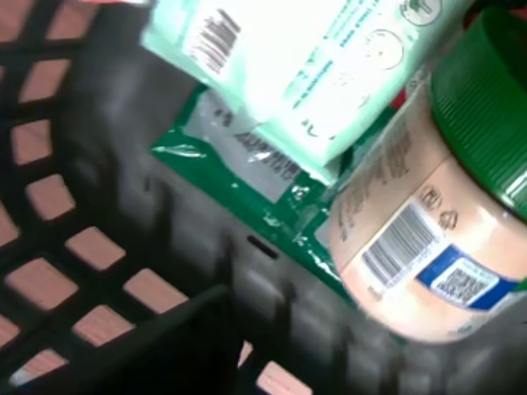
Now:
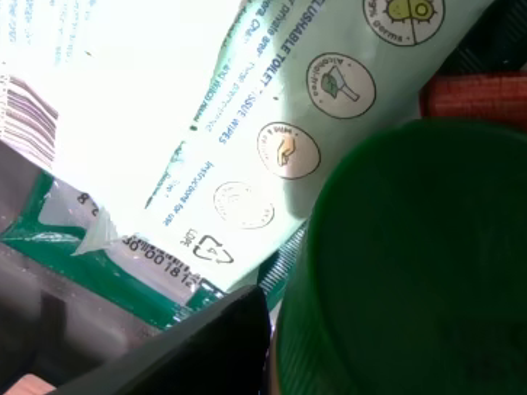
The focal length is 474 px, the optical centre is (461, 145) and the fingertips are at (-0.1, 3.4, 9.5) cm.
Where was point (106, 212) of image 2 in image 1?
[246, 108]
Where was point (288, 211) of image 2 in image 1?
[377, 95]
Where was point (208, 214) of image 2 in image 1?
[324, 98]
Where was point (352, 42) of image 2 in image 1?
out of view
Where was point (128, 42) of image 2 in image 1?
out of view
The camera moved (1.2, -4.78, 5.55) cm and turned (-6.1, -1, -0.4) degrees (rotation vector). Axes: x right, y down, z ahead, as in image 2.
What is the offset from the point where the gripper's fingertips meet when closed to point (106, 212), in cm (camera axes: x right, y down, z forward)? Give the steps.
Same point in image 1: (246, 108)
Lens distortion: small
With the camera's turn undone = (246, 108) rotated by (6.1, 1, 0.4) degrees = (253, 56)
Parallax in y = 56 - 212 = -156 px
Pixels from centre = 56 - 145 = -89 px
Depth = (focal length * move down - pixels from centre * move ahead) / parallax = (474 * (-4.78) - (-89) * 5.55) / (-156) = (-2265.72 - (-493.95)) / (-156) = -1771.77 / (-156) = 11.4 cm
Right of the camera: about -8.7 cm
Down from the camera: about 1.6 cm
From the fingertips = (right, down, depth) - fingertips = (-8.7, 1.6, 11.4) - (-0.1, 3.4, 9.5) = (-8.6, -1.8, 1.9) cm
Would closing now pinch that exact spot? no
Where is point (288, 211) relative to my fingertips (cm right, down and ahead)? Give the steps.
Same point in image 1: (377, 95)
Lens distortion: small
With the camera's turn undone = (377, 95) rotated by (6.1, 1, 0.4) degrees = (385, 43)
Parallax in y = 43 - 211 = -168 px
Pixels from centre = 43 - 145 = -102 px
Depth = (focal length * move down - pixels from centre * move ahead) / parallax = (474 * (-4.78) - (-102) * 5.55) / (-168) = (-2265.72 - (-566.1)) / (-168) = -1699.62 / (-168) = 10.1 cm
Right of the camera = (x - centre x) * depth / focal length = (288 - 461) * 10.1 / 474 = -3.7 cm
Down from the camera = (y - centre y) * depth / focal length = (211 - 145) * 10.1 / 474 = 1.4 cm
From the fingertips = (right, down, depth) - fingertips = (-3.7, 1.4, 10.1) - (-0.1, 3.4, 9.5) = (-3.6, -2.0, 0.6) cm
Would closing now pinch that exact spot? maybe
